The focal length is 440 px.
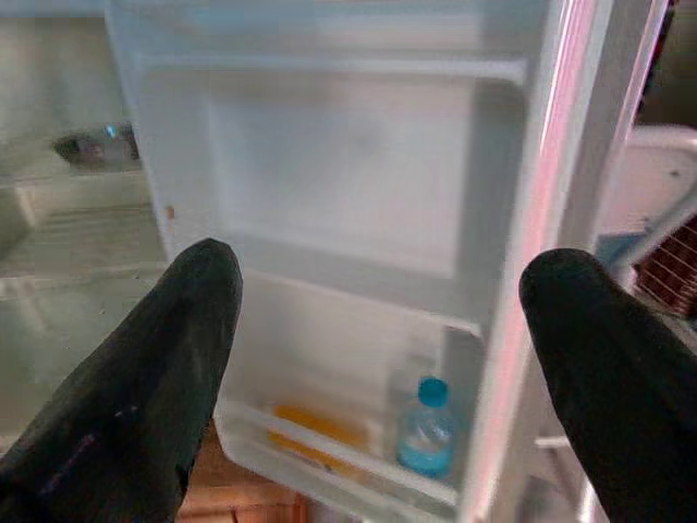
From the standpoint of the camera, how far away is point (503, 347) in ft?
1.07

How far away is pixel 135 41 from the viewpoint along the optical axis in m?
0.34

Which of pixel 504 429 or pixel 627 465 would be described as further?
pixel 504 429

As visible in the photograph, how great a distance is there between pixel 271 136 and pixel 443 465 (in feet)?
1.22

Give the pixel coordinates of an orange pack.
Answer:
(310,426)

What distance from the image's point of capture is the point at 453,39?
28.6 centimetres

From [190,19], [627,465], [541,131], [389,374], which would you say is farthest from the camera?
[389,374]

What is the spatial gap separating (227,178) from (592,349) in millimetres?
430

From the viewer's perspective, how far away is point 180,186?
0.43 m

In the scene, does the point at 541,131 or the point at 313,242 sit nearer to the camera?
the point at 541,131

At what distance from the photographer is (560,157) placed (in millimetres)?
265

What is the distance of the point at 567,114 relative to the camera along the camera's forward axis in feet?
0.83

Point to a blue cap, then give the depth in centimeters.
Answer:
(433, 391), 42.9 centimeters

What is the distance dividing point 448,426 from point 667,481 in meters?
0.42

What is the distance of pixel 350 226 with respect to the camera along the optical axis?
1.391 ft

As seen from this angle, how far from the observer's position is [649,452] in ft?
0.21

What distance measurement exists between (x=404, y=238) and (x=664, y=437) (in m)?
0.35

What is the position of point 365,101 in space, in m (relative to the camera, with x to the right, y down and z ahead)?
(0.016, -0.123, 0.351)

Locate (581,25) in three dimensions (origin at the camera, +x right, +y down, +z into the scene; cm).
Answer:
(12.3, -12.0, 22.6)
